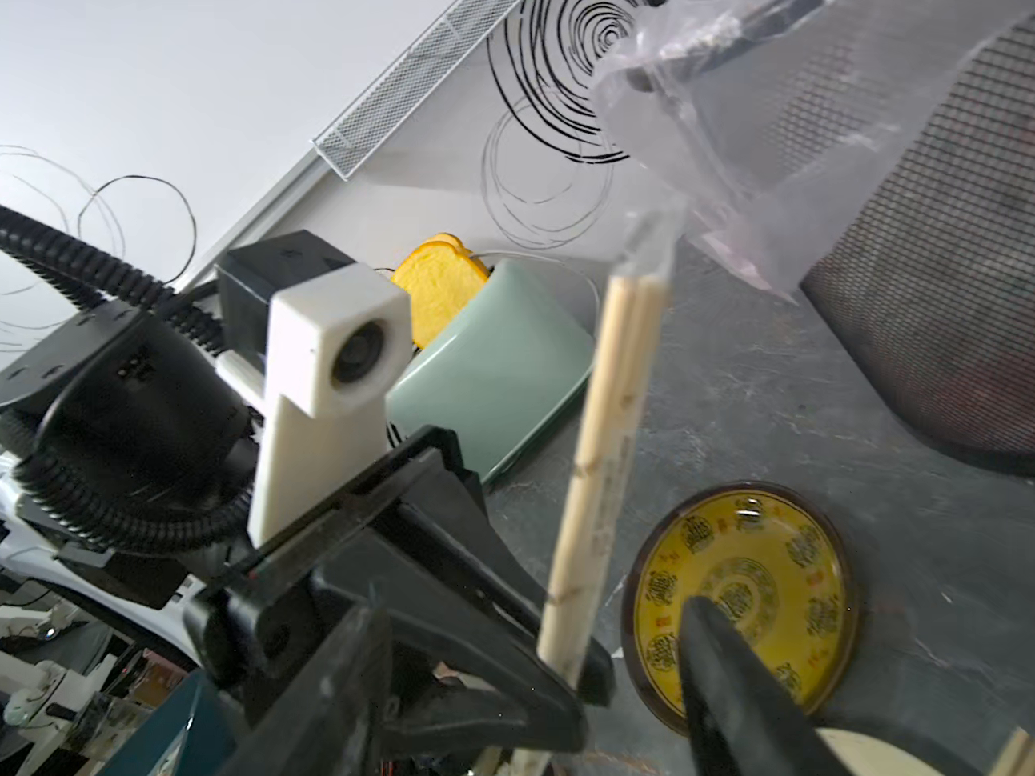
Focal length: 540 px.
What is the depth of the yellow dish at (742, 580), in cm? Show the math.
Real span: about 14.9 cm
Opposite edges: (619, 625), (856, 583)
Span in the image = sqrt((856 - 619)^2 + (625 - 583)^2) = 241 px
Depth = focal length * real span / span in the image = 540 * 14.9 / 241 = 33.4 cm
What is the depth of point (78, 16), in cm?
56.9
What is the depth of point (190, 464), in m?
0.194
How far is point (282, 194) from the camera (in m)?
0.635
